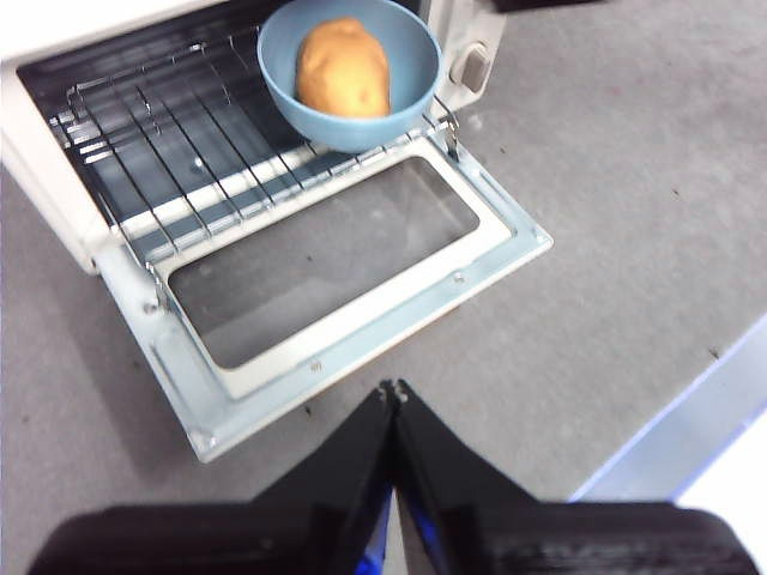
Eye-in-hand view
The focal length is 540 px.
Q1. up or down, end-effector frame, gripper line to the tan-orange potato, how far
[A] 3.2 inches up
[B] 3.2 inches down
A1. A

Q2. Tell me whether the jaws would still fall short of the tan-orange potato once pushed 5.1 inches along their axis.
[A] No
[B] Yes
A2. B

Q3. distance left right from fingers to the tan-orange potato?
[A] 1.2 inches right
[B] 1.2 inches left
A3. B

